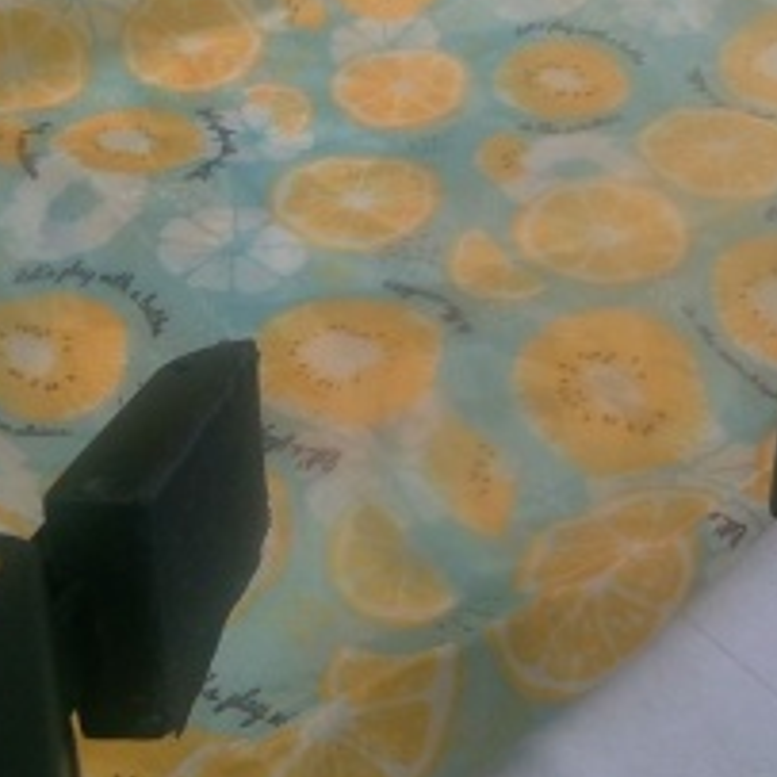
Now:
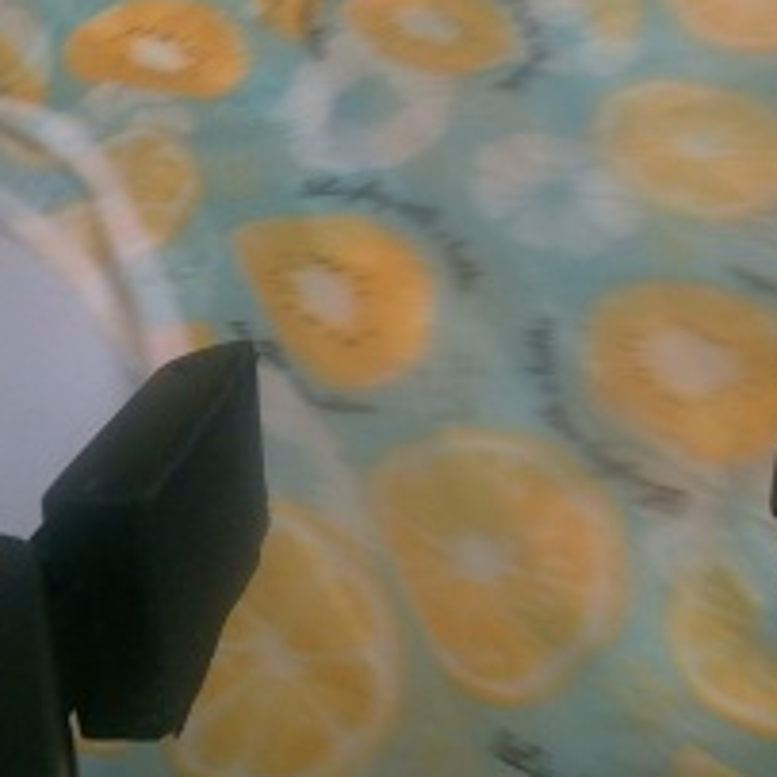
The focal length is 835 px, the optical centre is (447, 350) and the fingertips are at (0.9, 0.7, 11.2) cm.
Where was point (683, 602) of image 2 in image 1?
[339, 538]
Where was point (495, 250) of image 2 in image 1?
[180, 298]
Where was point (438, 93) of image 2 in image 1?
[133, 188]
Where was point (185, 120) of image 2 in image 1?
out of view
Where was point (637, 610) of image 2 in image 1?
[298, 551]
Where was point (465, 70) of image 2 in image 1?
[158, 169]
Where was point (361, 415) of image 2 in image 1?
[56, 437]
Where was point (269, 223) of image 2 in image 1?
out of view
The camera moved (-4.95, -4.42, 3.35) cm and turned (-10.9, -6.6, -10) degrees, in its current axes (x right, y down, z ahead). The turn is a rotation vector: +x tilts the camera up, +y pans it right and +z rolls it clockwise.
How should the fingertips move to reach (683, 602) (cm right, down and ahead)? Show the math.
In image 1: (339, 538)
Lens distortion: small
Without the rotation = (339, 538) rotated by (10.9, 6.6, 10) degrees = (421, 363)
Shift in x = 421 - 683 = -262 px
Pixels from centre = 421 - 447 = -26 px
Depth = (focal length * move right - pixels from centre * move ahead) / shift = (835 * (-4.95) - (-26) * 3.35) / (-262) = (-4133.25 - (-87.1)) / (-262) = -4046.15 / (-262) = 15.4 cm
Right of the camera = (x - centre x) * depth / focal length = (683 - 447) * 15.4 / 835 = 4.4 cm
Down from the camera = (y - centre y) * depth / focal length = (602 - 350) * 15.4 / 835 = 4.6 cm
Offset = (right, down, depth) - fingertips = (4.4, 4.6, 15.4) - (0.9, 0.7, 11.2) = (3.5, 3.9, 4.2) cm
Between the fingers? no
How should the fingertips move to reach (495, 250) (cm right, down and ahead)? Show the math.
In image 1: (180, 298)
Lens distortion: small
Without the rotation = (180, 298) rotated by (10.9, 6.6, 10) degrees = (302, 101)
Shift in x = 302 - 495 = -193 px
Pixels from centre = 302 - 447 = -145 px
Depth = (focal length * move right - pixels from centre * move ahead) / shift = (835 * (-4.95) - (-145) * 3.35) / (-193) = (-4133.25 - (-485.75)) / (-193) = -3647.5 / (-193) = 18.9 cm
Right of the camera = (x - centre x) * depth / focal length = (495 - 447) * 18.9 / 835 = 1.1 cm
Down from the camera = (y - centre y) * depth / focal length = (250 - 350) * 18.9 / 835 = -2.3 cm
Offset = (right, down, depth) - fingertips = (1.1, -2.3, 18.9) - (0.9, 0.7, 11.2) = (0.2, -3.0, 7.7) cm
Between the fingers? no
